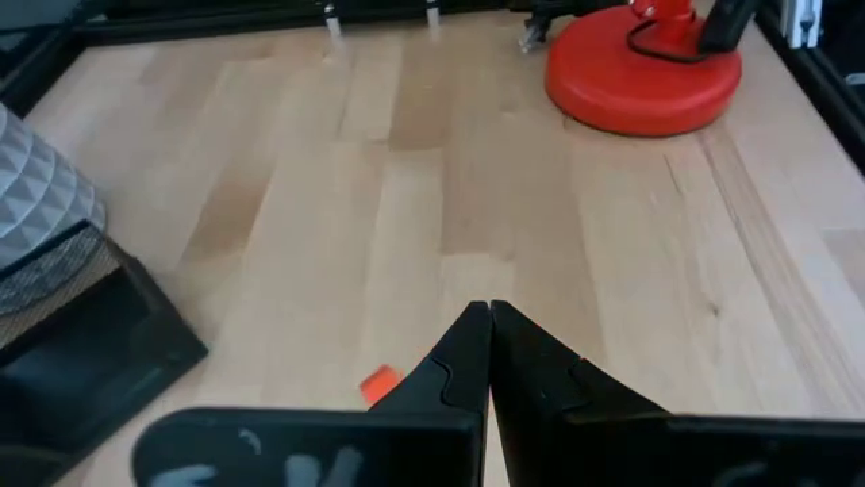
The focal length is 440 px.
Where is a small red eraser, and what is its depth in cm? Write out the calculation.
Pixel: (385, 378)
Endpoints: (364, 397), (395, 371)
Apparent size = sqrt((395 - 364)^2 + (397 - 371)^2) = 40 px
Physical size: about 2.2 cm
Distance = focal length * physical size / apparent size = 440 * 2.2 / 40 = 24.2 cm
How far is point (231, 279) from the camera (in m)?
0.298
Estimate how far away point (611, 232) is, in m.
0.287
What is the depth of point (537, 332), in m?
0.086
